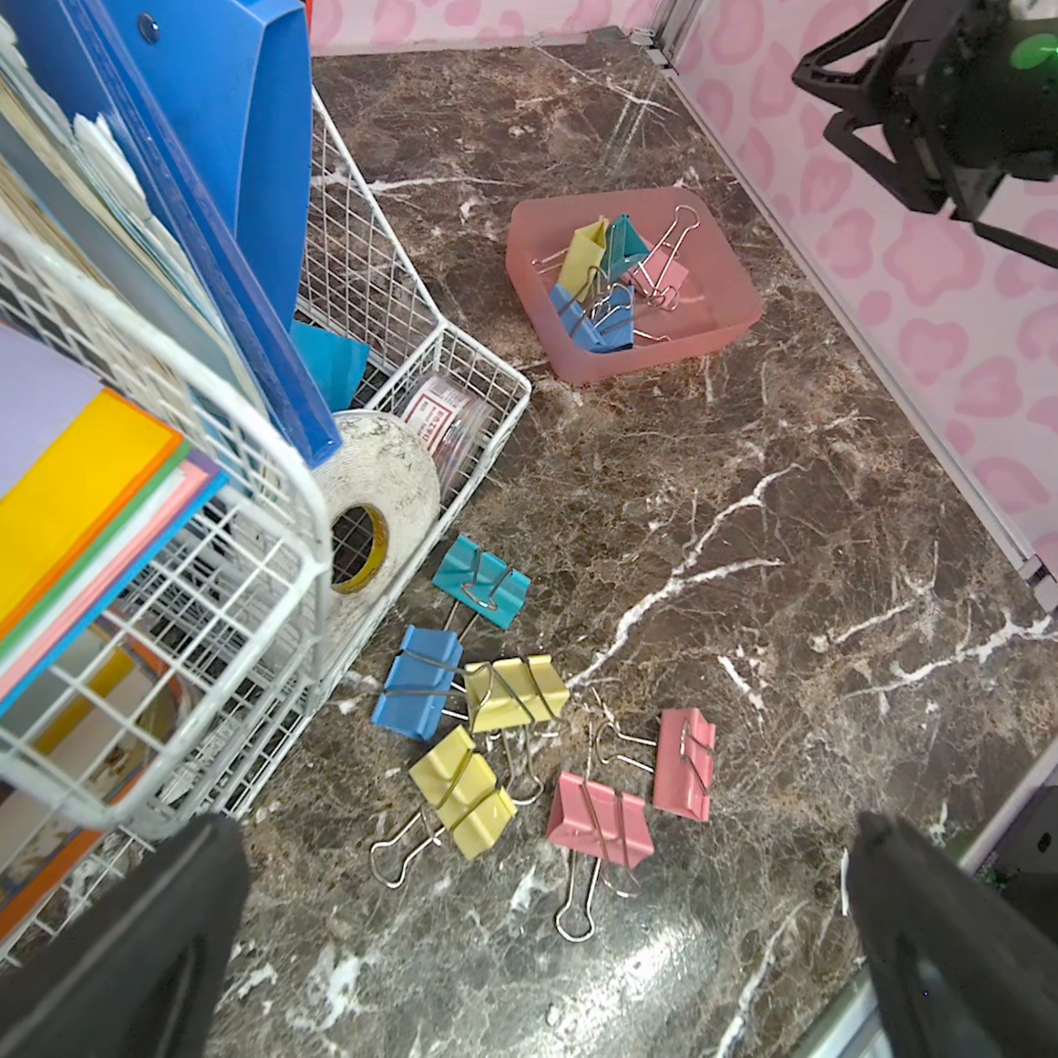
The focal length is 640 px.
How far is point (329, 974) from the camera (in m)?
0.28
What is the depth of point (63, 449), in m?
0.14
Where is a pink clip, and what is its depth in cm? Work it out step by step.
Pixel: (598, 821)
Edges: (553, 806), (651, 838)
Size in pixels = √((651 − 553)² + (838 − 806)²) = 103 px
True size ≈ 5.5 cm
Distance from the camera = focal length × true size / size in pixels = 640 × 5.5 / 103 = 34.2 cm
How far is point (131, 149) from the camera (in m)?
0.18
